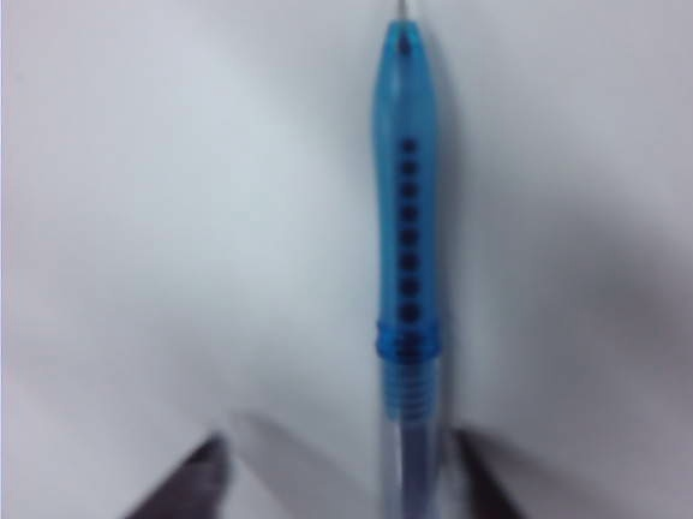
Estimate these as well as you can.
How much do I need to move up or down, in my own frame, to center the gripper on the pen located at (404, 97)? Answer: 5.6 centimeters up
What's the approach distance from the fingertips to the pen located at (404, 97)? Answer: 1.6 centimeters
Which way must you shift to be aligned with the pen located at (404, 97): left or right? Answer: right
